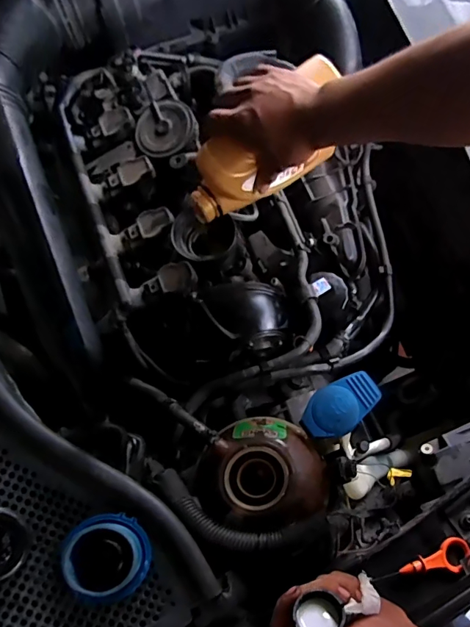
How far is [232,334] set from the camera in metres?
0.615

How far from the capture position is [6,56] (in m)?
0.776

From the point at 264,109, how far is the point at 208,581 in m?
0.477

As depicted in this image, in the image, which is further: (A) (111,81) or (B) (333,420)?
(A) (111,81)

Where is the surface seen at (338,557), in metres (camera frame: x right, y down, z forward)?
(0.112, 0.268, 0.434)

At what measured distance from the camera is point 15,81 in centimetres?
77.6

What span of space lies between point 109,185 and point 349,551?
0.591 metres

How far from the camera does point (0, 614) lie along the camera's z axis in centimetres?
39.8

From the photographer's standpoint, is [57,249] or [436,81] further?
[57,249]

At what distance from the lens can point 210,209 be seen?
2.043 ft

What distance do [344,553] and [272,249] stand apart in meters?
0.409

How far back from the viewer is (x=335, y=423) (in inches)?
19.73

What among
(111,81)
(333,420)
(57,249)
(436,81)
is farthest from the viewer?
(111,81)

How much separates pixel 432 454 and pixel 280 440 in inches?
8.53

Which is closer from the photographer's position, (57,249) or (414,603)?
(414,603)

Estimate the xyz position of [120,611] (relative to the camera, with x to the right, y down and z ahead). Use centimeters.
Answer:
(-10.9, 28.2, 39.7)

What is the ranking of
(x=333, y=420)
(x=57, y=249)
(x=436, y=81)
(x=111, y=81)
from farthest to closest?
1. (x=111, y=81)
2. (x=57, y=249)
3. (x=333, y=420)
4. (x=436, y=81)

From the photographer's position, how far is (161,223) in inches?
27.00

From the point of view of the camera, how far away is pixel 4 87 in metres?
0.758

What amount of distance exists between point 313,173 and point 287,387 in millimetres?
316

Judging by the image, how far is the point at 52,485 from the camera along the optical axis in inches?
17.55

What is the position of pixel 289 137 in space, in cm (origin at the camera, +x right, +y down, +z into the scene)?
(6.5, -17.0, 51.8)

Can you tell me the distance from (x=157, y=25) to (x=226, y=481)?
729 millimetres
